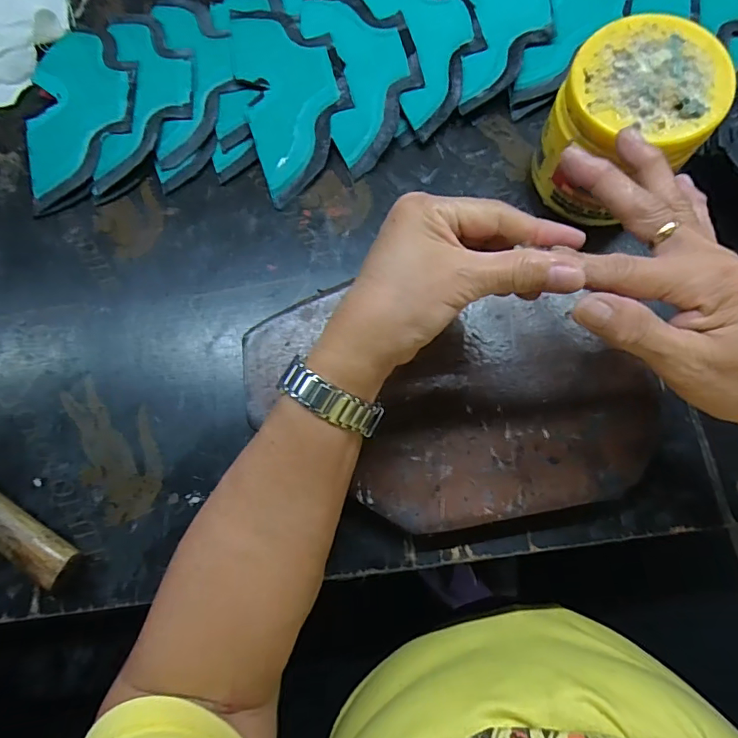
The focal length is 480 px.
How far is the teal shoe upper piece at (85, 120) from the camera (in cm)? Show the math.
Opposite edges: (71, 31), (41, 213)
True size ≈ 15.0 cm
Size in pixels = √((71 − 41)² + (213 − 31)²) = 184 px
Depth = focal length × true size ÷ size in pixels = 480 × 15.0 ÷ 184 = 39.1 cm
